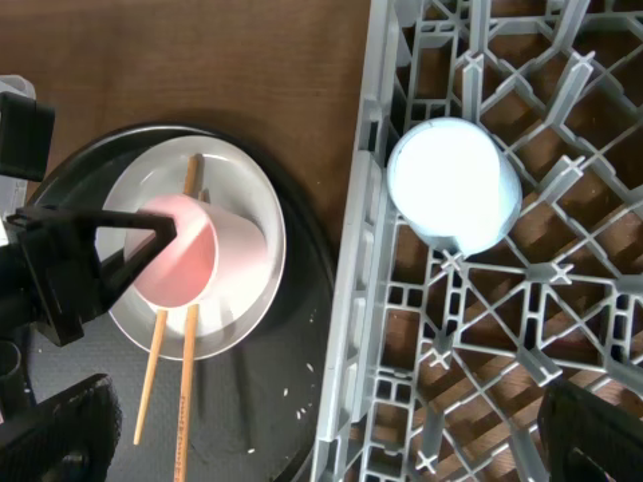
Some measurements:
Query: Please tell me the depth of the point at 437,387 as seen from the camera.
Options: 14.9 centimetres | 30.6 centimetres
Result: 30.6 centimetres
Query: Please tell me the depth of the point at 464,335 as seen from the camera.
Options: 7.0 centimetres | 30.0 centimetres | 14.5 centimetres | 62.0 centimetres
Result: 30.0 centimetres
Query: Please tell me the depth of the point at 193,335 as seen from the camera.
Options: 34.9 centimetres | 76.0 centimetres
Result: 34.9 centimetres
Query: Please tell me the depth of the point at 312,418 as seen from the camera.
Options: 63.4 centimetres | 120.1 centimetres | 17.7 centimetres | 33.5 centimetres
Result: 33.5 centimetres
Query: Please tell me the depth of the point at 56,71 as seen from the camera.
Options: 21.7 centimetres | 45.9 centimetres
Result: 45.9 centimetres
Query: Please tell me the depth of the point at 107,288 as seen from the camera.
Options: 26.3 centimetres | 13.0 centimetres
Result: 26.3 centimetres
